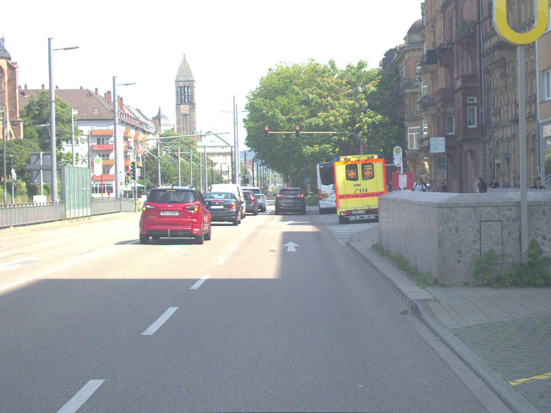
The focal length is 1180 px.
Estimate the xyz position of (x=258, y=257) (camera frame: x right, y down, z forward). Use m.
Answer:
(-0.39, 1.14, 26.65)

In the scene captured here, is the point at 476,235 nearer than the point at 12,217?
Yes

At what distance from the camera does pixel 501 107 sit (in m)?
78.0

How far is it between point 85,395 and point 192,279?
11397 millimetres

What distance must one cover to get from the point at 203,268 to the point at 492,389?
14.2 m

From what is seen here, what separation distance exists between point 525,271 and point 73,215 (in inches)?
1682

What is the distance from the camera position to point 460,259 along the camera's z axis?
55.4 feet

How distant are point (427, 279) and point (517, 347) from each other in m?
6.90

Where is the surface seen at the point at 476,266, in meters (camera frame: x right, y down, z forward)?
(2.88, 0.86, 16.87)

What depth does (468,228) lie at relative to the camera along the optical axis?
665 inches

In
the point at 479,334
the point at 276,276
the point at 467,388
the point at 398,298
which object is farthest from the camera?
the point at 276,276

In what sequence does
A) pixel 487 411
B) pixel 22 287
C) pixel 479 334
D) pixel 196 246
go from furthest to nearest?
1. pixel 196 246
2. pixel 22 287
3. pixel 479 334
4. pixel 487 411

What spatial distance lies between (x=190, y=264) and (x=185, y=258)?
2202 millimetres

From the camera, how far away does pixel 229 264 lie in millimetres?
24292

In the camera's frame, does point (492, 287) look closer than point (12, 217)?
Yes

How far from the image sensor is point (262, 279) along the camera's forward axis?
20.3m

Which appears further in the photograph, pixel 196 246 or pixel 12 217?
pixel 12 217

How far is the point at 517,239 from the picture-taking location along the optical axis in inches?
664

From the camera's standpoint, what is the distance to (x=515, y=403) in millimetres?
8251

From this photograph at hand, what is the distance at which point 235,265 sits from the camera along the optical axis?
23.7m

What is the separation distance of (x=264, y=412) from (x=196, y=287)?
414 inches

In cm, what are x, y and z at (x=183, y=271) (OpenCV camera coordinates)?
(-171, 120, 2197)

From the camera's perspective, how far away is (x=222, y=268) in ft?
75.5
